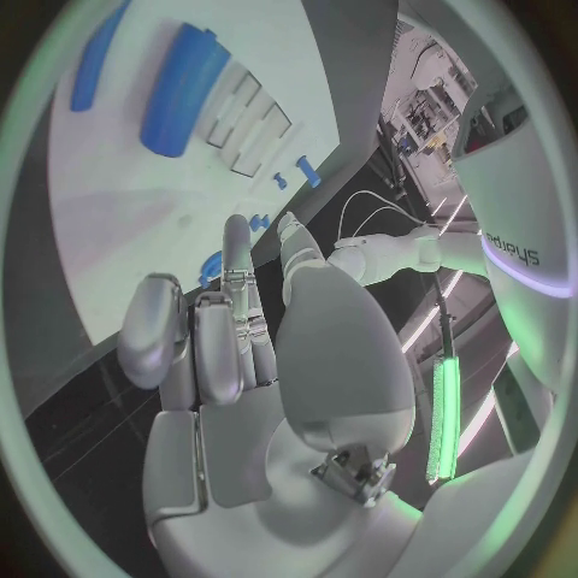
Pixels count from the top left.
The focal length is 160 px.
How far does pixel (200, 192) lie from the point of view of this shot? 15.0 cm.
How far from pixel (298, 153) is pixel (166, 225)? 20.0 cm.
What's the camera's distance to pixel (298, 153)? 21.7 cm.
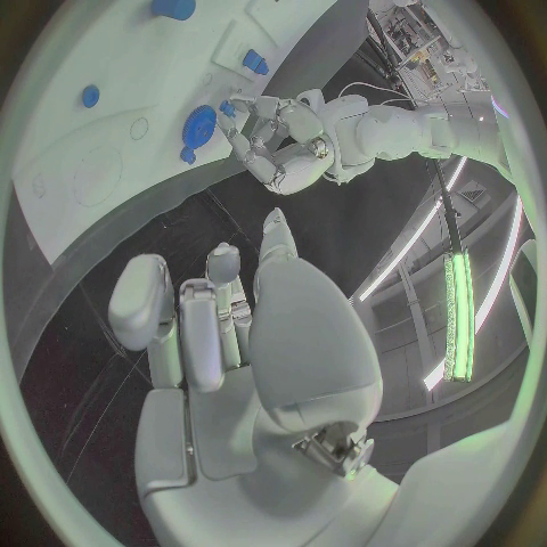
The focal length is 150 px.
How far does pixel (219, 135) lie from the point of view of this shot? 25.0 cm.
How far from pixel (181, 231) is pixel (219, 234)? 22.2 cm.
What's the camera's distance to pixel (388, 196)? 72.2 cm.
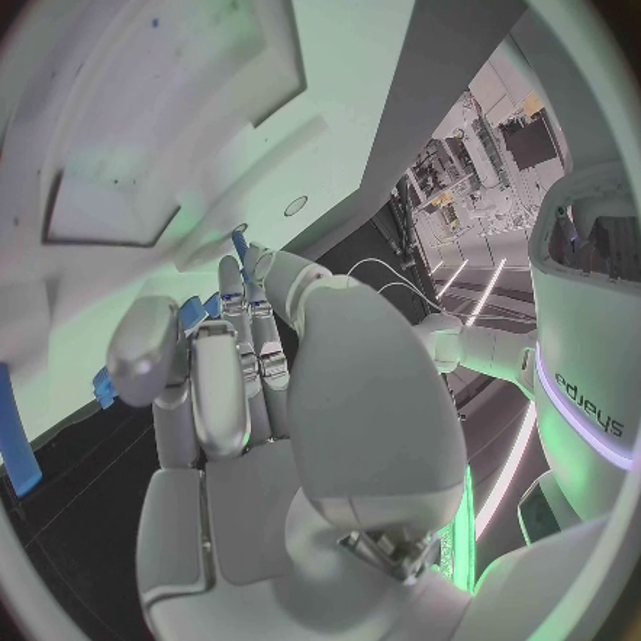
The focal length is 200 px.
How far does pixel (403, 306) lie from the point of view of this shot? 67.6 cm.
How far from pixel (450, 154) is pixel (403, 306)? 328.9 cm.
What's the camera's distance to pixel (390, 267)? 66.3 cm.
